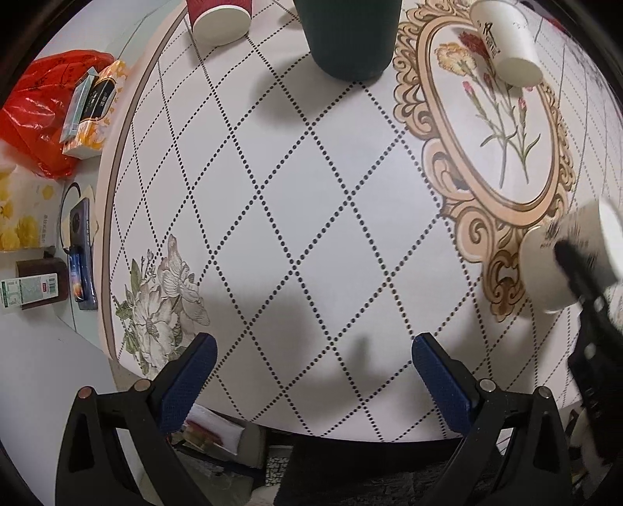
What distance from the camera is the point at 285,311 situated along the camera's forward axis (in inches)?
6.83

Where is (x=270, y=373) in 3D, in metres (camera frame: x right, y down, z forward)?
(-0.036, 0.090, 0.180)

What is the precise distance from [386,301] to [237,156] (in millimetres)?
158

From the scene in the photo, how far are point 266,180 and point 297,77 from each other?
0.098 meters

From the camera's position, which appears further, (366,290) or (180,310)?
(180,310)

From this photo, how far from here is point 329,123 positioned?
6.15 inches

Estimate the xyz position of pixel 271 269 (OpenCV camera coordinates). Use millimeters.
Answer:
(-30, 4, 173)

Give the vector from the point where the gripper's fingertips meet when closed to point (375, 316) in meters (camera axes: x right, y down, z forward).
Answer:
(0.044, 0.002, 0.032)

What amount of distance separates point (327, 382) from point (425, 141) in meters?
0.200

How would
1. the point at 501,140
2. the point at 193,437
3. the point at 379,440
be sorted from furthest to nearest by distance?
the point at 193,437 → the point at 379,440 → the point at 501,140

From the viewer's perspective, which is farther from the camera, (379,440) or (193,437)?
(193,437)

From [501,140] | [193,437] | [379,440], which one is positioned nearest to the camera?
[501,140]

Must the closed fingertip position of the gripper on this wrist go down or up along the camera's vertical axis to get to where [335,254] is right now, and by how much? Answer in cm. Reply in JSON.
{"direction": "up", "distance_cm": 4.2}

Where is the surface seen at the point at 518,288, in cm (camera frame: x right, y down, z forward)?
(16.8, 2.0, 14.1)

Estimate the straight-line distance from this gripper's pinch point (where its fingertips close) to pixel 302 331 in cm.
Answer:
4.6

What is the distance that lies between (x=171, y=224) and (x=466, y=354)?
0.273 metres

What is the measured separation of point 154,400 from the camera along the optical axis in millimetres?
56

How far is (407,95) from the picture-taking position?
5.64 inches

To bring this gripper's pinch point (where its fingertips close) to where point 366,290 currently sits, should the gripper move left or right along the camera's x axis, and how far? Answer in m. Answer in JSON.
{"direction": "right", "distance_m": 0.037}

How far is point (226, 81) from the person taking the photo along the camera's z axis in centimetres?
16.6

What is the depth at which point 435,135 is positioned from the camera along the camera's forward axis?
144mm

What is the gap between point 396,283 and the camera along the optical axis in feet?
0.521

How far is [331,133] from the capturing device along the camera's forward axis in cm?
15.7

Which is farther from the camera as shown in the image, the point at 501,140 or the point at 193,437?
the point at 193,437

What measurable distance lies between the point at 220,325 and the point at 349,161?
0.164 m

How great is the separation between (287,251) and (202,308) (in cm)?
9.1

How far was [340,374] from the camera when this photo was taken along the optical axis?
0.171 meters
